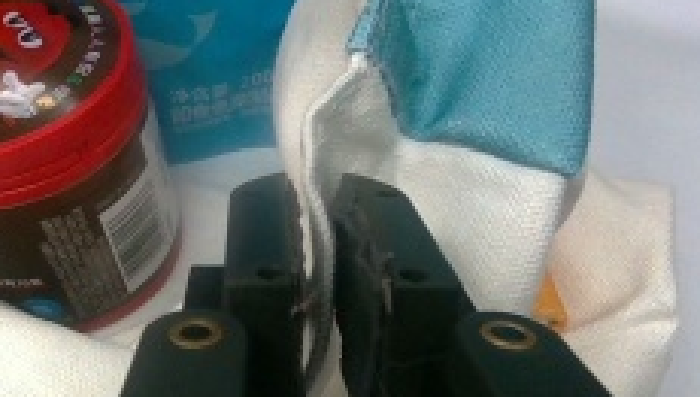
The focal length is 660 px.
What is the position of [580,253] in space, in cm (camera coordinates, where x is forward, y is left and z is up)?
(15.8, -5.1, -1.2)

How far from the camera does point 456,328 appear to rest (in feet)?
0.24

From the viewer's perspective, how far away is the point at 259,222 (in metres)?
0.09

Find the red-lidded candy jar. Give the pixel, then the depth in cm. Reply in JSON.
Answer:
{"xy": [16, 143], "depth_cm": 12.1}

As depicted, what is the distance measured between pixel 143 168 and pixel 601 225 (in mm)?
106

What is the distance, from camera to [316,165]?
4.13 inches

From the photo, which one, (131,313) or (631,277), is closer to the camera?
(631,277)

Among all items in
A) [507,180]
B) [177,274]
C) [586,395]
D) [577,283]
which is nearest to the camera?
[586,395]

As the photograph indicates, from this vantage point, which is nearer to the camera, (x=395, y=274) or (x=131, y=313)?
(x=395, y=274)

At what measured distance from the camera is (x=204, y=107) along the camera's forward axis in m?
0.20

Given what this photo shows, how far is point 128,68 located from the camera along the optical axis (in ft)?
0.45

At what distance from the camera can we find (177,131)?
20.0 cm

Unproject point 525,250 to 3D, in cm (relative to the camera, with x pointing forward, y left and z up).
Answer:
(12.1, -3.0, -0.9)

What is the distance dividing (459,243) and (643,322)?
0.115ft

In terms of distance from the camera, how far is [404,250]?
0.09 metres

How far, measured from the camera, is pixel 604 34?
269 millimetres

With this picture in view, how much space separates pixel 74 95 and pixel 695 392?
0.17 metres

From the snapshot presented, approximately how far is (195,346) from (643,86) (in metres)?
0.22
